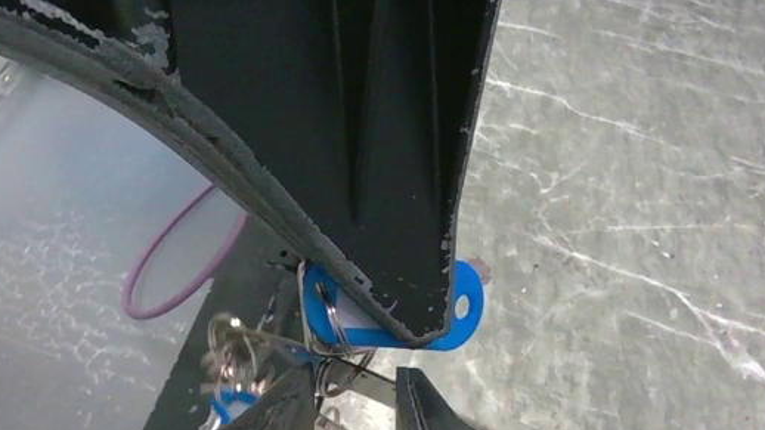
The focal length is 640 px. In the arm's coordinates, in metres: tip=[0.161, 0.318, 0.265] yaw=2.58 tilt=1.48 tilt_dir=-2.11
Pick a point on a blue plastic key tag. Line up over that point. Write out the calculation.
Blue plastic key tag: pixel (461, 299)
Spot straight below the gripper: (354, 383)
Error right in the image ≈ 0.027 m
Error up in the image ≈ 0.018 m
Image right, in the arm's axes = (cos(yaw), sin(yaw)) = (cos(2.58), sin(2.58)) = (-0.846, 0.533)
Image up, in the arm's axes = (-sin(yaw), cos(yaw)) = (-0.533, -0.846)
Move = error right · image right + error up · image up = 0.027 · (-0.846, 0.533) + 0.018 · (-0.533, -0.846) = (-0.032, -0.001) m
New position = tip + move = (0.161, 0.318) + (-0.032, -0.001) = (0.129, 0.317) m
Distance to move = √((-0.032)² + (-0.001)²) = 0.032 m
Already lined up (within 0.02 m)? 0.032 ≥ 0.02, so no
